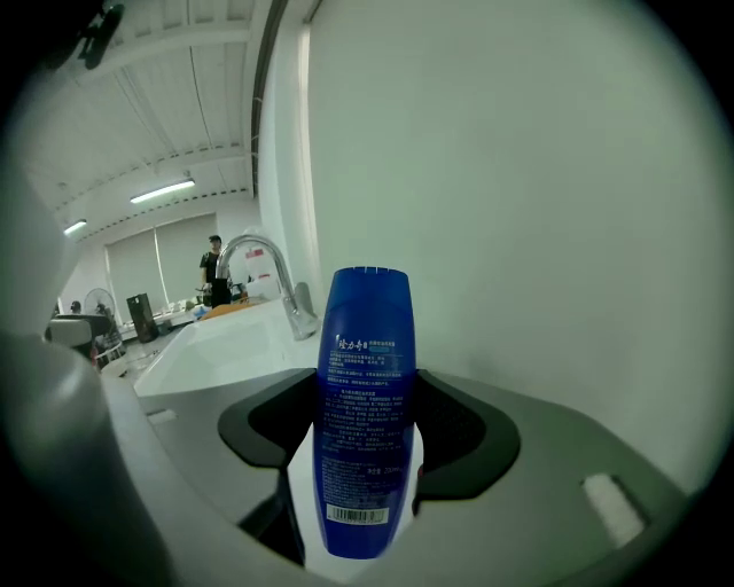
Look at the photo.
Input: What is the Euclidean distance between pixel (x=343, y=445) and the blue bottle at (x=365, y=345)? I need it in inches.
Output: Roughly 1.9 in
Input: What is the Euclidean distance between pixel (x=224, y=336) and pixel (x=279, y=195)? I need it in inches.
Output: Roughly 21.9 in
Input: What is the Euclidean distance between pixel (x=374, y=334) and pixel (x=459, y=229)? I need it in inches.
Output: Roughly 9.5 in
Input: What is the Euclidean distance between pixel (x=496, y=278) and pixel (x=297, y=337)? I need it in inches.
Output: Roughly 16.6 in
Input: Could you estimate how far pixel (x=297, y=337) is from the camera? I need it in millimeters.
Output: Roughly 396 mm
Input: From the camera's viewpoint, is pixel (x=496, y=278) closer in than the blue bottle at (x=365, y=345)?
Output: No
